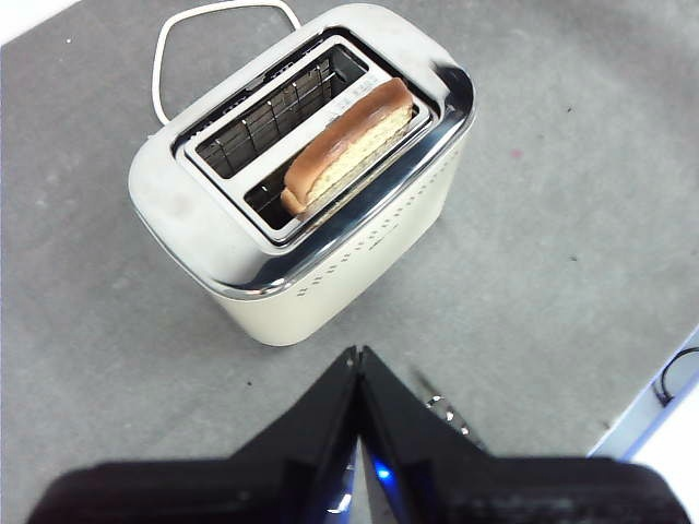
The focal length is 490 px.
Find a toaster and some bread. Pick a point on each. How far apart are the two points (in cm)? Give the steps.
Toaster: at (282, 272), depth ~ 31.6 cm
Bread: at (379, 115), depth ~ 32.0 cm
Difference across the image ~ 11.9 cm
Depth difference = 32.0 - 31.6 = 0.4 cm
Distance = sqrt(difference across the image**2 + depth difference**2) = sqrt(11.9**2 + 0.4**2) = 11.9 cm
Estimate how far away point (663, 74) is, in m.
0.597
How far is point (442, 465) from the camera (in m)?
0.057
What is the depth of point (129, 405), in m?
0.459
